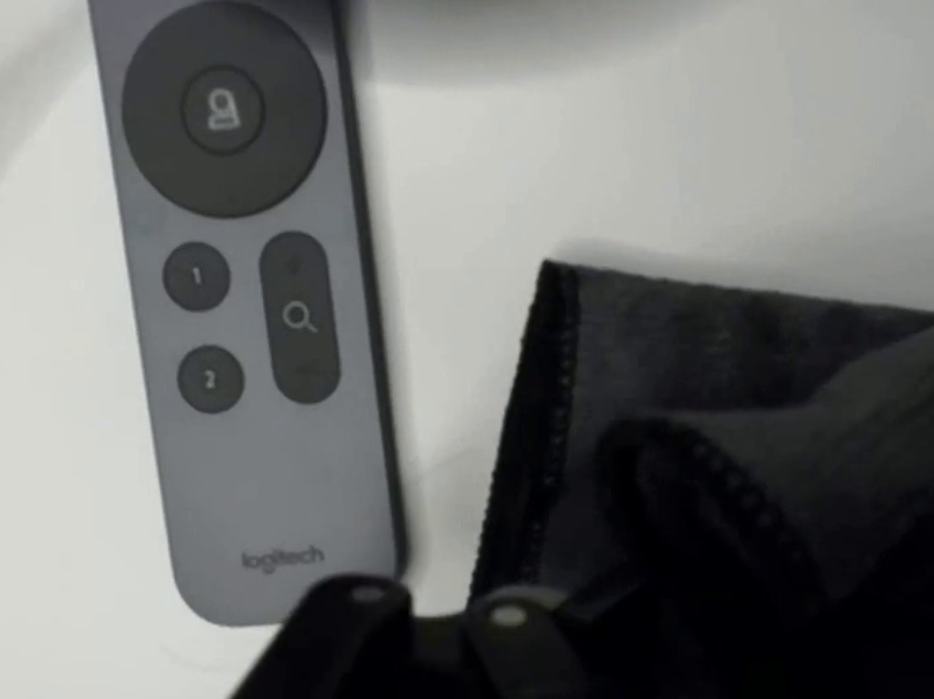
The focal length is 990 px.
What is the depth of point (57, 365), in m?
0.206
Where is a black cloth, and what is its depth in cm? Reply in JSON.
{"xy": [793, 528], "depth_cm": 13.9}
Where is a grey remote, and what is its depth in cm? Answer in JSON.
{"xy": [221, 50], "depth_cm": 19.0}
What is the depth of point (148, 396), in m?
0.200
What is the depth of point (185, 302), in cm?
19.6
